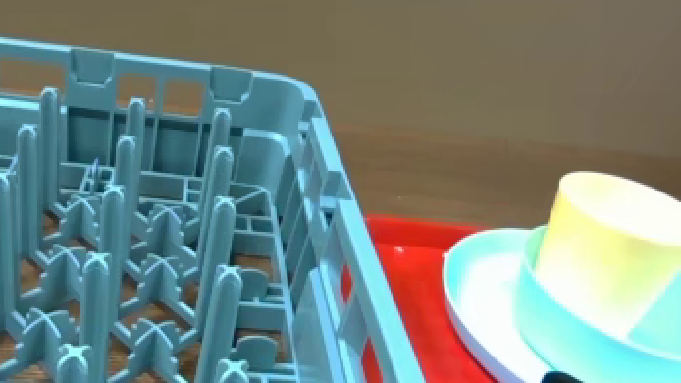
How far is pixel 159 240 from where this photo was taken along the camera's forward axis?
1.281 feet

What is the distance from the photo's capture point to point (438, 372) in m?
0.373

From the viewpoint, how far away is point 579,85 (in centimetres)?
69.1

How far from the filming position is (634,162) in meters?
0.705

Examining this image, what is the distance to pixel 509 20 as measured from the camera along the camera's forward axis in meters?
0.636

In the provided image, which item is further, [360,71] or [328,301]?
[360,71]

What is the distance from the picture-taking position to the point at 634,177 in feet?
2.194

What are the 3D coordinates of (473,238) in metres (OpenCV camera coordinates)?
(0.089, 0.032, 0.464)

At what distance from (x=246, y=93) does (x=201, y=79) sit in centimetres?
3.2

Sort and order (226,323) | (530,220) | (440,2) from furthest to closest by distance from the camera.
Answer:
(440,2), (530,220), (226,323)

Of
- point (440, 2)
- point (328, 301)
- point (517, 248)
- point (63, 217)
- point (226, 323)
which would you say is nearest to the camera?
point (226, 323)

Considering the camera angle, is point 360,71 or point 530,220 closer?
point 530,220

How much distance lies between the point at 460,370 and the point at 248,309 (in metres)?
0.125

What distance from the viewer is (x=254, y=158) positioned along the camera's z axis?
0.454m

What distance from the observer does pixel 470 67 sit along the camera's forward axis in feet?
2.144

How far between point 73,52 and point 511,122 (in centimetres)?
45.9

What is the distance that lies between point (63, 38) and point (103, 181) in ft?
0.662

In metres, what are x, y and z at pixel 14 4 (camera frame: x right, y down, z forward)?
(-0.289, -0.167, 0.524)

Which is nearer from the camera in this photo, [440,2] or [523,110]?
[440,2]

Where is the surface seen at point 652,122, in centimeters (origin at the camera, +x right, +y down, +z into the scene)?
(32.2, -7.3, 73.5)

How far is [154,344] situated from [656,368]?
10.16 inches

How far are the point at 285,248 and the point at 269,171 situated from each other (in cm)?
6.2

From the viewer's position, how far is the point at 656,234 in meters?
0.367
